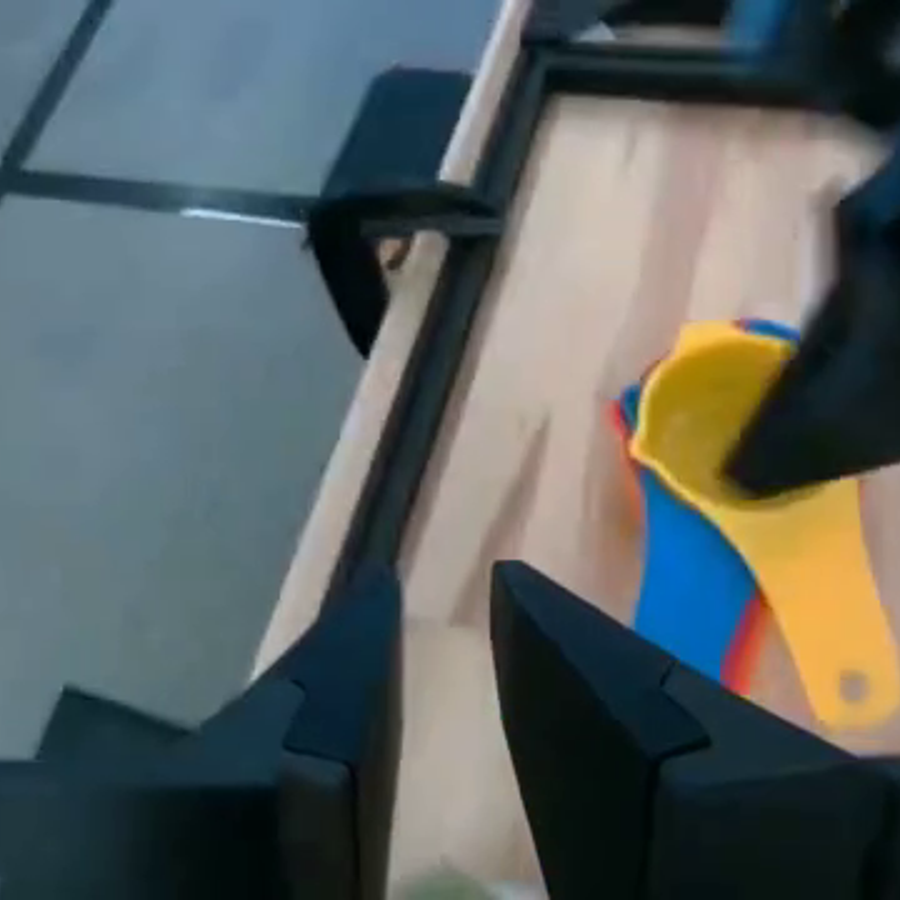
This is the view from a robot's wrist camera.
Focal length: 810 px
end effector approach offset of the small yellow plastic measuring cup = 6.0 inches
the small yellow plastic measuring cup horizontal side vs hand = Right
